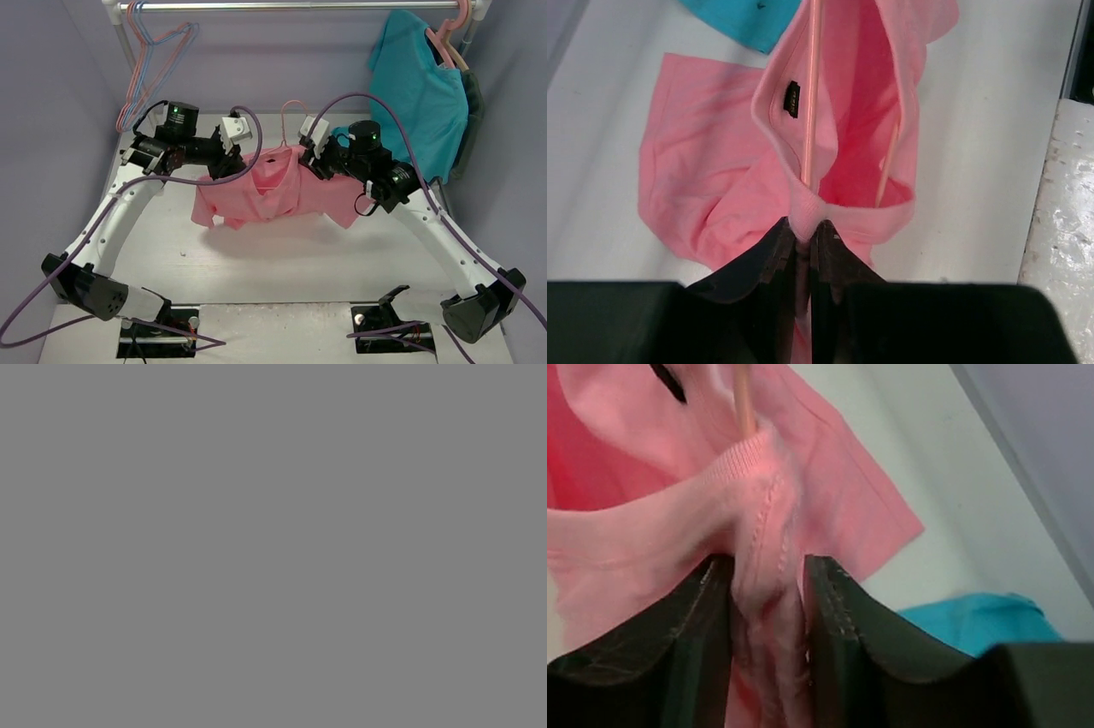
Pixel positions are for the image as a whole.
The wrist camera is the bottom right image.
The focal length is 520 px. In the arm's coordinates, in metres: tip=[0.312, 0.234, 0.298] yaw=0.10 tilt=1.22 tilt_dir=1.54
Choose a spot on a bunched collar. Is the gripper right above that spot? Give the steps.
Bunched collar: pixel (767, 508)
Going straight down, the gripper lands at: (769, 565)
Error right in the picture ≈ -0.010 m
Error up in the picture ≈ 0.007 m
Picture right, in the arm's axes = (cos(yaw), sin(yaw)) = (cos(0.10), sin(0.10)) = (0.995, 0.100)
Picture up, in the arm's axes = (-sin(yaw), cos(yaw)) = (-0.100, 0.995)
Move = error right × picture right + error up × picture up = -0.010 × (0.995, 0.100) + 0.007 × (-0.100, 0.995) = (-0.011, 0.006) m
Goal = tip + move = (0.312, 0.234) + (-0.011, 0.006) = (0.301, 0.240) m
Distance to move = √((-0.011)² + 0.006²) = 0.013 m
Lined up (within 0.02 m)? 0.013 < 0.02, so yes
